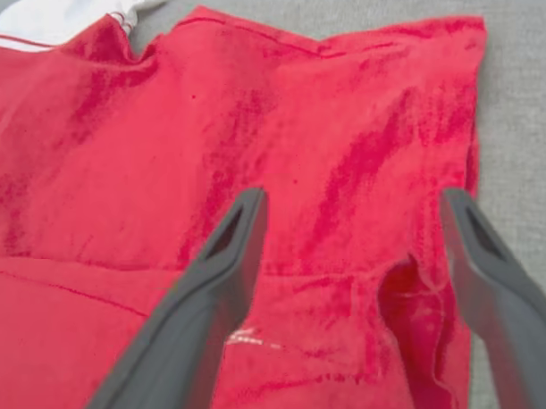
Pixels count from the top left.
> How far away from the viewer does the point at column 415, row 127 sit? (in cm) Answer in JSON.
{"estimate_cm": 18}
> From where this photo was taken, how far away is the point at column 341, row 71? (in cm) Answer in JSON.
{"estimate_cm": 21}
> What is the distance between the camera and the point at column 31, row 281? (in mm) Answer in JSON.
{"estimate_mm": 207}
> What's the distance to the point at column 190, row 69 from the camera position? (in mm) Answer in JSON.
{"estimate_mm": 227}
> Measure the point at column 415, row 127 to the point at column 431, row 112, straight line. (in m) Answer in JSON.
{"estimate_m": 0.01}
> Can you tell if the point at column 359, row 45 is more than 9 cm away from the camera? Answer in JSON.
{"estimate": true}
